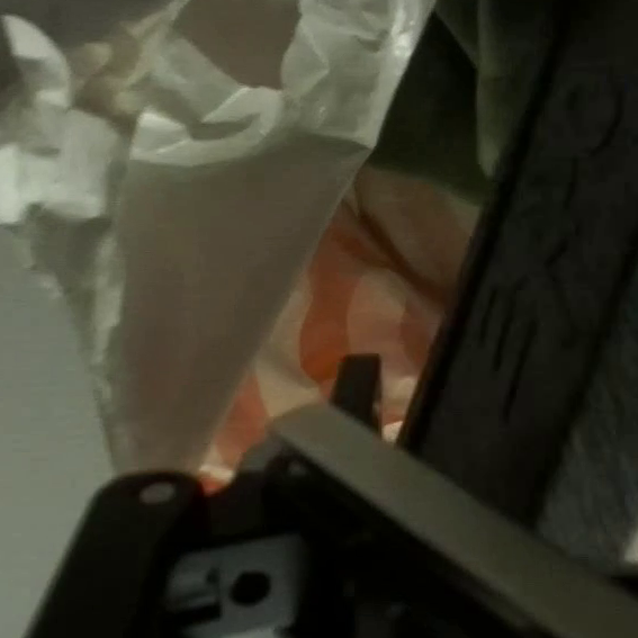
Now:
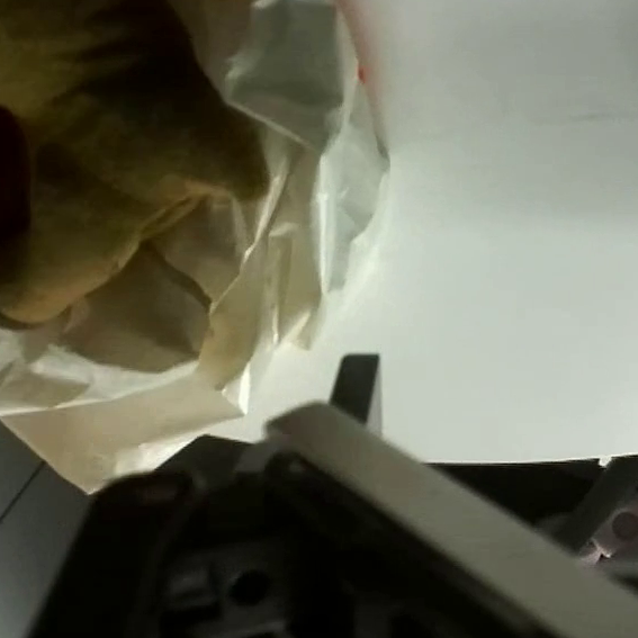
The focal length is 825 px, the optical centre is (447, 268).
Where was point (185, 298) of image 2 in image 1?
out of view
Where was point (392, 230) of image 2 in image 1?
out of view
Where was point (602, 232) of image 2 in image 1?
out of view
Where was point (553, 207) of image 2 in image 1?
out of view
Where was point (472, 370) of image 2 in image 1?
out of view
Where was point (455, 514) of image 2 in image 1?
on the gripper
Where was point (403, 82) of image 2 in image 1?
out of view
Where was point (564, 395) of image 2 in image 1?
out of view
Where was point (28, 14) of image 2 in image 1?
out of view
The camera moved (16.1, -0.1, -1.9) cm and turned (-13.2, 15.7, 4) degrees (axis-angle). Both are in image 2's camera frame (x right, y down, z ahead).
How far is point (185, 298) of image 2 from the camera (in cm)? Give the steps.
In image 1: out of view, so can't triangulate
Depth by eye: about 25.7 cm
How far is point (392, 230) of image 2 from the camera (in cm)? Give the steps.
In image 1: out of view, so can't triangulate
Depth by eye: about 27.8 cm
